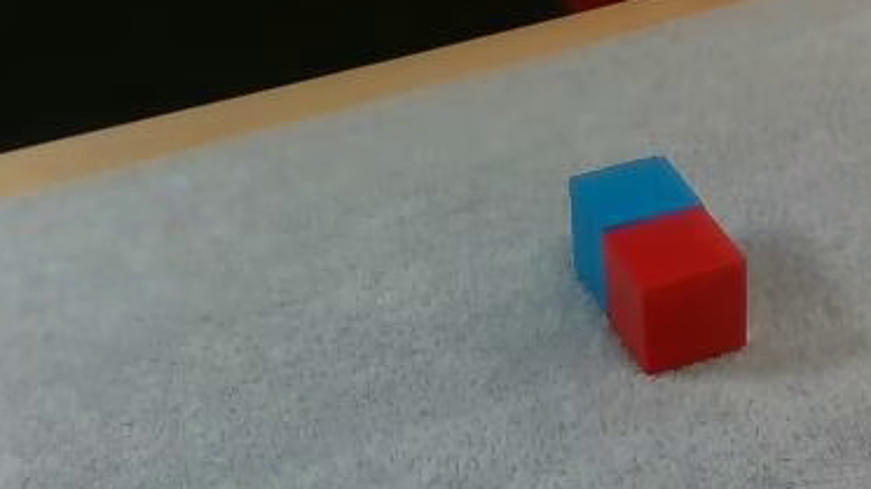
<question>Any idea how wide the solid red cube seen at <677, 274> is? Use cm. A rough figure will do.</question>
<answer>roughly 5cm</answer>
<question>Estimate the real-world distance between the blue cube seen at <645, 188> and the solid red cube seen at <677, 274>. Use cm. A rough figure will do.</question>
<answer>roughly 6cm</answer>
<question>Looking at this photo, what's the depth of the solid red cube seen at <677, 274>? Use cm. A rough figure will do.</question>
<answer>roughly 49cm</answer>
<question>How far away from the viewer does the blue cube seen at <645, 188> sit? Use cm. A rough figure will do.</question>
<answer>roughly 53cm</answer>
